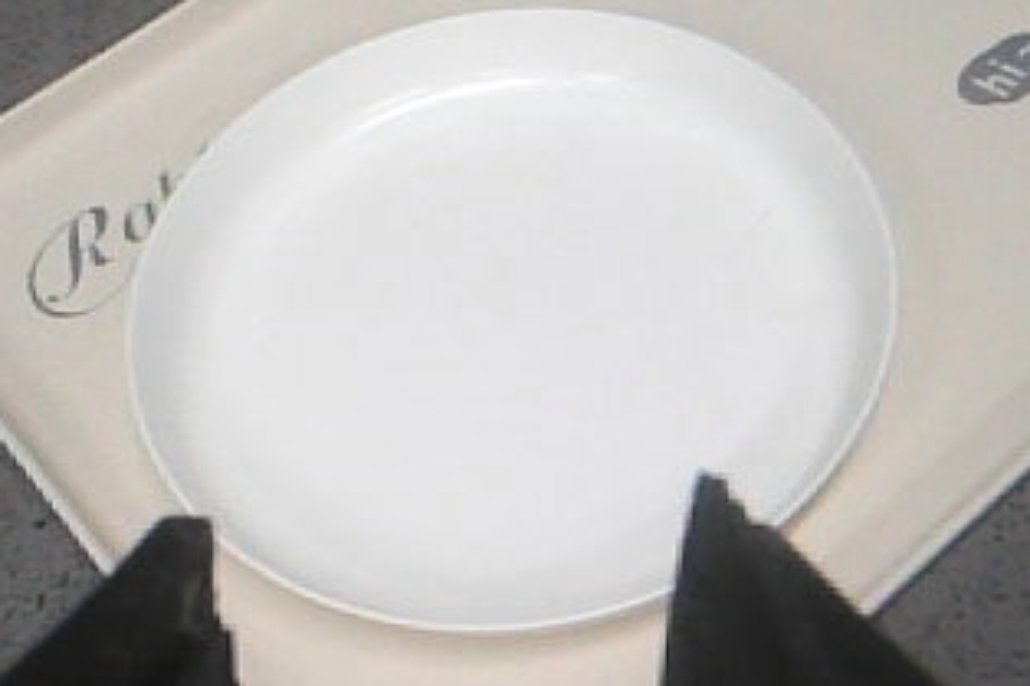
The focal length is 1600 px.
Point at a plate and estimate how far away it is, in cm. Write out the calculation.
Pixel: (516, 270)
Edges: (129, 320), (893, 320)
Apparent size = 893 - 129 = 764 px
Physical size ≈ 18.2 cm
Depth = focal length * physical size / apparent size = 1600 * 18.2 / 764 = 38.1 cm
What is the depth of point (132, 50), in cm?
46.8
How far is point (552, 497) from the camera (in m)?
0.364
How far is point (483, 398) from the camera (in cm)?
38.4
